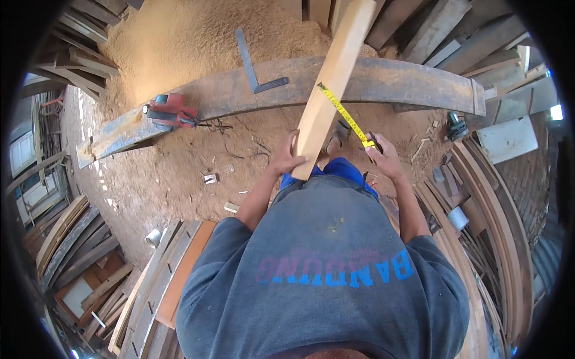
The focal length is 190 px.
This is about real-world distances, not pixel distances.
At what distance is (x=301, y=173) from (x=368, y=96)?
382mm

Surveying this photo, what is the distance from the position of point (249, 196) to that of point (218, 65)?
75.3cm

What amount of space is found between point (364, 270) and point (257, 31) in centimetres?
98.6

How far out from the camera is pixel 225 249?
296 millimetres

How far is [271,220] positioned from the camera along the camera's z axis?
325 mm

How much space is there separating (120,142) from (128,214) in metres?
1.722

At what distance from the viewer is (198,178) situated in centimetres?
147.4

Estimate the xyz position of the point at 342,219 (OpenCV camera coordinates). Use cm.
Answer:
(9.9, 6.7, 31.9)

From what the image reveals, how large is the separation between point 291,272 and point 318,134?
412mm

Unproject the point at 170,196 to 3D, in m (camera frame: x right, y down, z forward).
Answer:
(-1.164, 0.141, 1.558)

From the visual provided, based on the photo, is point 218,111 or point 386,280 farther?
point 218,111

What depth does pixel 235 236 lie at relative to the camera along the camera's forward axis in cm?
34.3

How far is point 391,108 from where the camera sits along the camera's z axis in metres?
1.096

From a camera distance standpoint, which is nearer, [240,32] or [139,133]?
[240,32]

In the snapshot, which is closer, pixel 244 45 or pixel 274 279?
pixel 274 279

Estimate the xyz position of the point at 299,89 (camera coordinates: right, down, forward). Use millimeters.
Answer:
(40, -327, 592)

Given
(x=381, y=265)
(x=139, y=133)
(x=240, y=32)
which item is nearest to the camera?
(x=381, y=265)

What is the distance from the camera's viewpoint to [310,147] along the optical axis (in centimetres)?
53.8

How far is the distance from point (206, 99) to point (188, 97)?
9.0cm

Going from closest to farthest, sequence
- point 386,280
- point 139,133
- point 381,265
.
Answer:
1. point 386,280
2. point 381,265
3. point 139,133

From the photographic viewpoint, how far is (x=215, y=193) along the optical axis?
1.478 meters

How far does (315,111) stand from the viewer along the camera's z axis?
1.720ft

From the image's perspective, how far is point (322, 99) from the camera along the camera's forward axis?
498 mm
